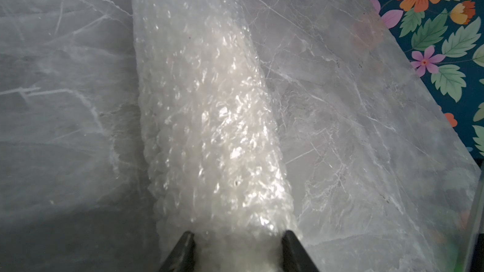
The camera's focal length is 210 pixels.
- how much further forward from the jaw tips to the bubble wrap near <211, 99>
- 34 millimeters ahead.
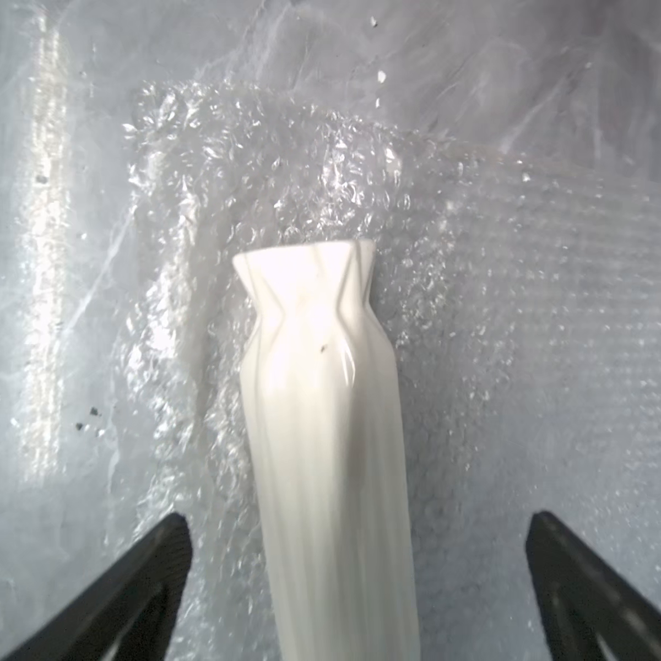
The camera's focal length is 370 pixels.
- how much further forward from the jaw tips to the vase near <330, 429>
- 32 millimeters ahead.
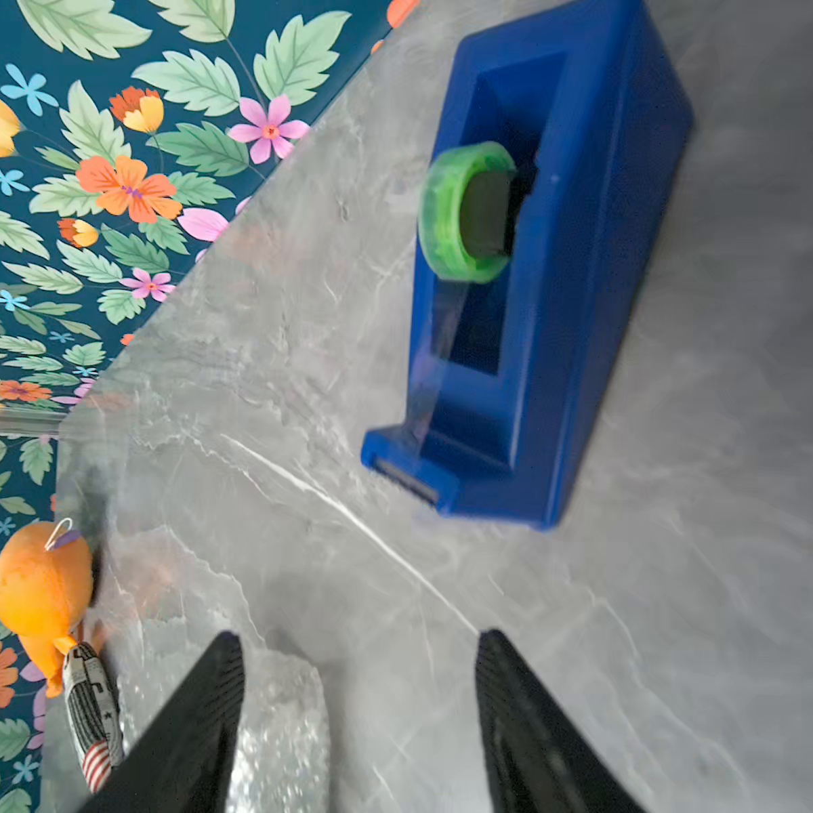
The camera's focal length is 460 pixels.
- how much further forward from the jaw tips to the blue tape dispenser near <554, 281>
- 70 millimeters ahead.
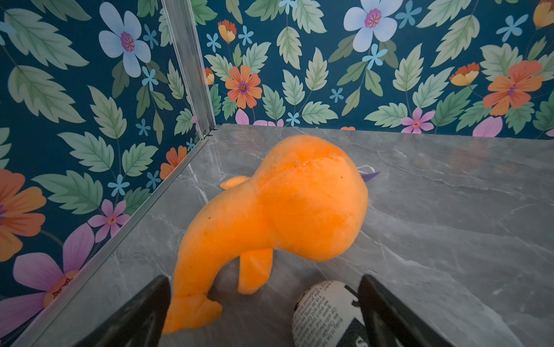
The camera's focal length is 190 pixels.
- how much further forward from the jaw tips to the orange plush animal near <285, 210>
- 73 millimeters ahead.
